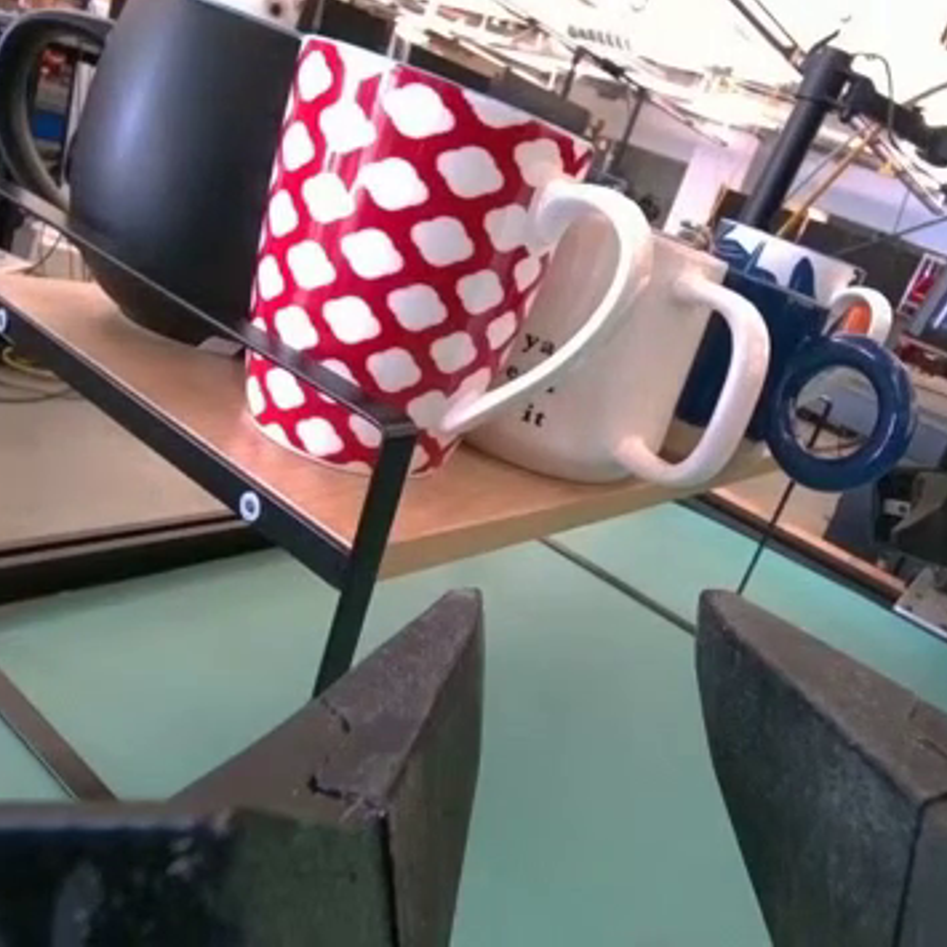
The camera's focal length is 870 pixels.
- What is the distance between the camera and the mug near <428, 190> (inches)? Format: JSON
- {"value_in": 8.2}
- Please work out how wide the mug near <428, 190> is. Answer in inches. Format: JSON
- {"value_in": 3.8}
